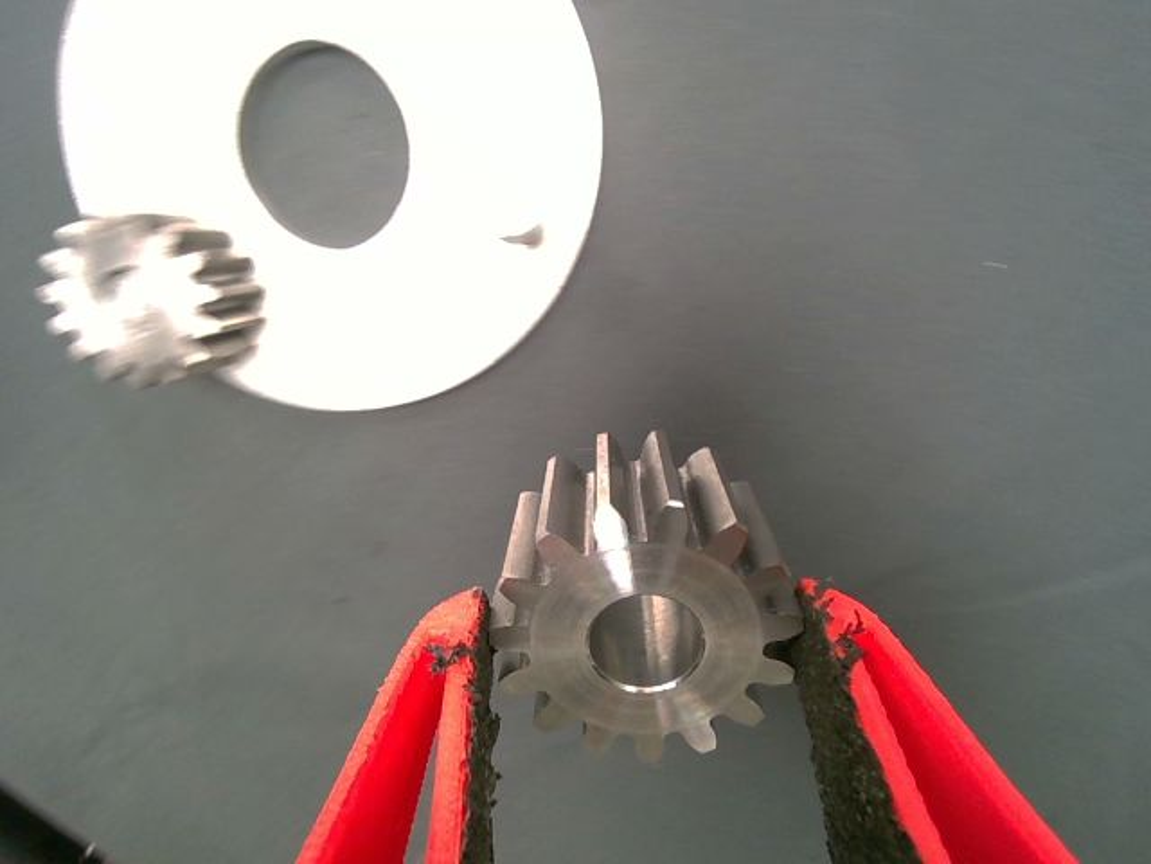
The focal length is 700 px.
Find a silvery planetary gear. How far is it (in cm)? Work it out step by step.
Pixel: (644, 593)
Opposite edges: (505, 565), (800, 628)
Apparent size = √((800 - 505)² + (628 - 565)²) = 302 px
Physical size ≈ 3.9 cm
Depth = focal length · physical size / apparent size = 700 · 3.9 / 302 = 9.0 cm
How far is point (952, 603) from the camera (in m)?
0.200
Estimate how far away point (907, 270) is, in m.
0.176
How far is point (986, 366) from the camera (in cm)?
18.1
